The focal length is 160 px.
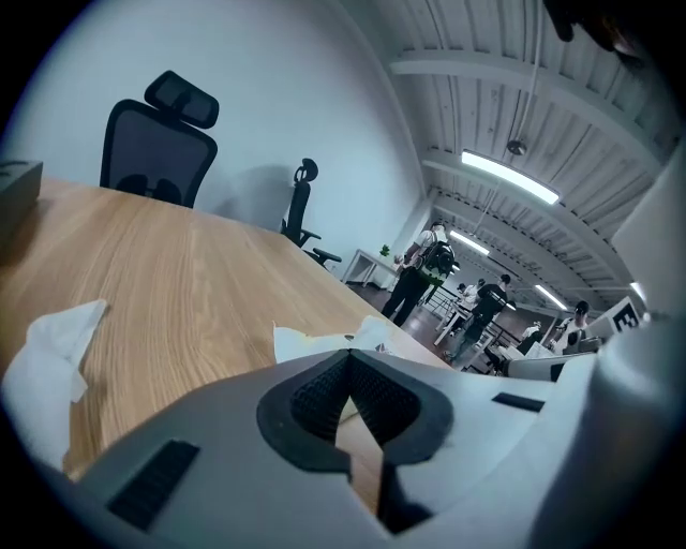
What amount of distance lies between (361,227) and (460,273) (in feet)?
12.41

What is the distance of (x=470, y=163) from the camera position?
1.43 metres

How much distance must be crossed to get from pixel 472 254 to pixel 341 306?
5452 millimetres

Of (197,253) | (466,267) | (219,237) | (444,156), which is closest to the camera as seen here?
(197,253)

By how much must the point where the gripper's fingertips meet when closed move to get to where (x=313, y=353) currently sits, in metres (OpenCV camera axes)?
(-0.039, 0.027, 0.039)

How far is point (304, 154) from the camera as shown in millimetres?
1234

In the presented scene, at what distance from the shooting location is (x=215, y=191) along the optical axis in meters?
0.90

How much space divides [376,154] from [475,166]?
4.077ft

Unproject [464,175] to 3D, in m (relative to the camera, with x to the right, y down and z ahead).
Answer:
(1.983, -1.605, 2.084)

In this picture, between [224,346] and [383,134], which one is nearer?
[224,346]

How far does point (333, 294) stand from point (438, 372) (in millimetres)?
327

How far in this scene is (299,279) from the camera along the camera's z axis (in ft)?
1.18

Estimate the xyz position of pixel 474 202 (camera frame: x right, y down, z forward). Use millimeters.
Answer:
(3054, -1653, 3050)

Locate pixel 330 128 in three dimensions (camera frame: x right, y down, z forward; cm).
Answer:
(-13.3, -135.1, 122.1)

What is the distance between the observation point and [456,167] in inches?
82.89

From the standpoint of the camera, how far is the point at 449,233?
4.46 m

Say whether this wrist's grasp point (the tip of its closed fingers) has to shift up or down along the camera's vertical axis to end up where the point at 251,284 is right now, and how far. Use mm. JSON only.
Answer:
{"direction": "up", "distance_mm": 33}

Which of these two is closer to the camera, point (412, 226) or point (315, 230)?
point (315, 230)

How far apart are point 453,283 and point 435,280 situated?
4.03 m

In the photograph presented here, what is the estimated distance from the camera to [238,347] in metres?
0.13

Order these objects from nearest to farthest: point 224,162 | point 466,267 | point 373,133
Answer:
point 224,162 < point 373,133 < point 466,267

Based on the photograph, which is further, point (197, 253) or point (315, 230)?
point (315, 230)

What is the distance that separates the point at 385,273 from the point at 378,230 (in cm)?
142.0

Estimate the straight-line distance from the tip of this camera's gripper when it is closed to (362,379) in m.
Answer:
0.03

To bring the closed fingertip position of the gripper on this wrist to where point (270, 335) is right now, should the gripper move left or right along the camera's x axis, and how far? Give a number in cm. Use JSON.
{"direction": "left", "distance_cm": 9.5}

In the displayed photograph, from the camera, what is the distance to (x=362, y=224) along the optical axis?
2.45 meters

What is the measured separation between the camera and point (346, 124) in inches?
51.10
